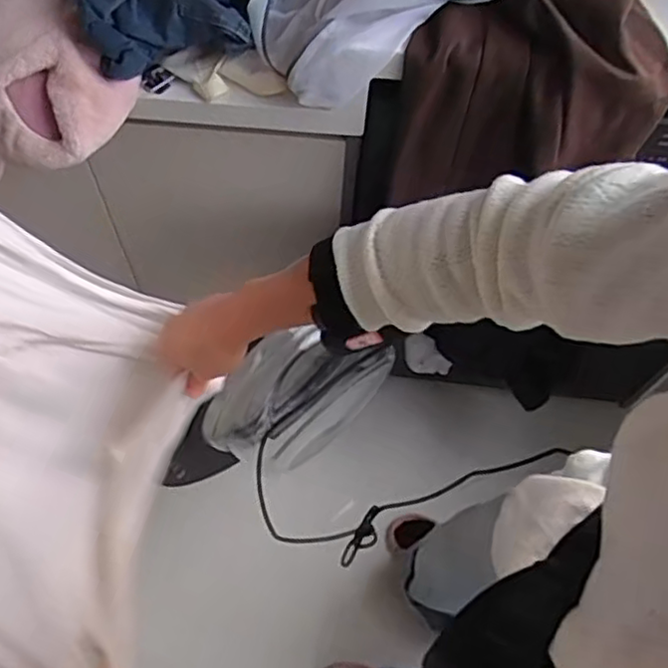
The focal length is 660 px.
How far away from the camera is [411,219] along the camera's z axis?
1.389ft

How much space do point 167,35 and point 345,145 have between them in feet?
0.84

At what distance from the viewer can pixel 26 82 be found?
71.6 centimetres

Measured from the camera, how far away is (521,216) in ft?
1.19

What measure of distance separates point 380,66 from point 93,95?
0.34m

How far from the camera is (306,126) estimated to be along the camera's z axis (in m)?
0.80

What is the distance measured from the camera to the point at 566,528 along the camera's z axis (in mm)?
483

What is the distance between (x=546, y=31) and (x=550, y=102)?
0.07 m

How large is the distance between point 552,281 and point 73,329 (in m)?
0.41

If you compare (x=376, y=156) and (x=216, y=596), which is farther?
(x=216, y=596)

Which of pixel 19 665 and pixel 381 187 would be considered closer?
pixel 19 665

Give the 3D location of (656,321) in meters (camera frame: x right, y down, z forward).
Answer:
(0.139, -0.008, 0.301)

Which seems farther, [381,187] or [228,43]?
[381,187]

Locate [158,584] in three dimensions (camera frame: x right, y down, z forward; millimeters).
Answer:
(-317, 440, 1236)

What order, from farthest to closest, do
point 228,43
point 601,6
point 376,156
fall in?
point 376,156
point 228,43
point 601,6

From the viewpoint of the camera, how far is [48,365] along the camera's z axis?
1.832 feet

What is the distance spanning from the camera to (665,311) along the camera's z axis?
292mm

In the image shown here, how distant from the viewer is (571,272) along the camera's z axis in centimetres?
33.0

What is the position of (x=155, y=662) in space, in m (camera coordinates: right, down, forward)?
(-0.307, 0.549, 1.195)

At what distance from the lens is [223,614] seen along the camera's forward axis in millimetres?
1275

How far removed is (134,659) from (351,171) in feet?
2.93

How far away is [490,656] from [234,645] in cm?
94.1

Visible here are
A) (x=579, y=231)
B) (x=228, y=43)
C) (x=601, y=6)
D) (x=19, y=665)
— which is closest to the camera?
(x=579, y=231)
